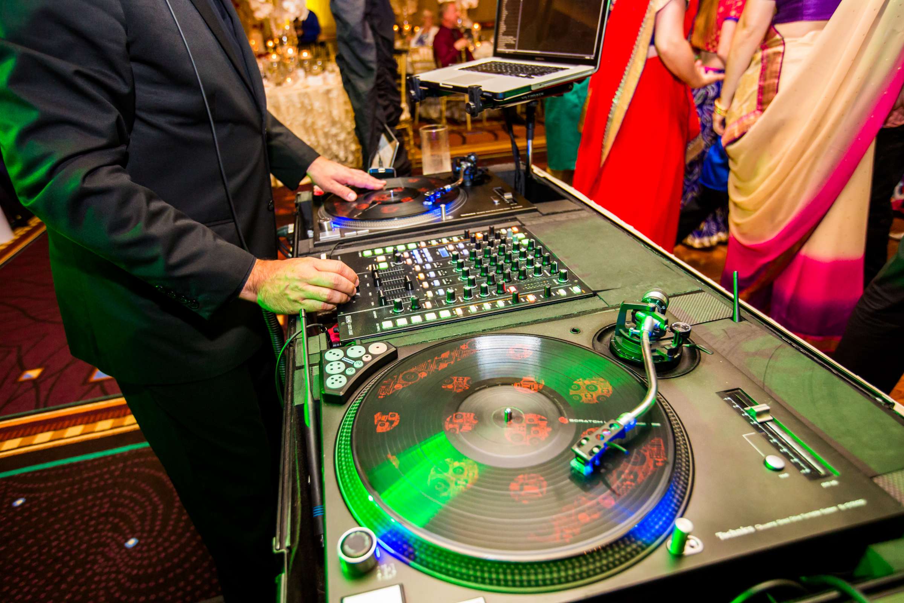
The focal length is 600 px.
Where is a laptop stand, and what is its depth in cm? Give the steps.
Location: (489, 102)
Edges: (408, 84), (534, 120)
Span in the image = √((534 - 408)² + (120 - 84)²) = 131 px
True span ≈ 22.8 cm
Distance from the camera = focal length · true span / span in the image = 600 · 22.8 / 131 = 104.4 cm
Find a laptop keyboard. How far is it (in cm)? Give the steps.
Location: (513, 69)
Edges: (462, 67), (567, 68)
Span in the image = √((567 - 462)² + (68 - 67)²) = 105 px
True span ≈ 20.7 cm
Distance from the camera = focal length · true span / span in the image = 600 · 20.7 / 105 = 118.3 cm
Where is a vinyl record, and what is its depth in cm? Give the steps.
Location: (510, 462)
Edges: (339, 443), (686, 484)
Span in the image = √((686 - 339)² + (484 - 443)²) = 349 px
True span ≈ 32.6 cm
Distance from the camera = focal length · true span / span in the image = 600 · 32.6 / 349 = 56.0 cm
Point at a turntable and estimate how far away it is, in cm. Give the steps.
Location: (419, 204)
Edges: (318, 221), (524, 199)
Span in the image = √((524 - 318)² + (221 - 199)²) = 207 px
True span ≈ 38.3 cm
Distance from the camera = focal length · true span / span in the image = 600 · 38.3 / 207 = 111.0 cm
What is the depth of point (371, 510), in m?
0.543
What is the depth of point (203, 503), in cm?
101.3
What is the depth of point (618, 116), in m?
1.693
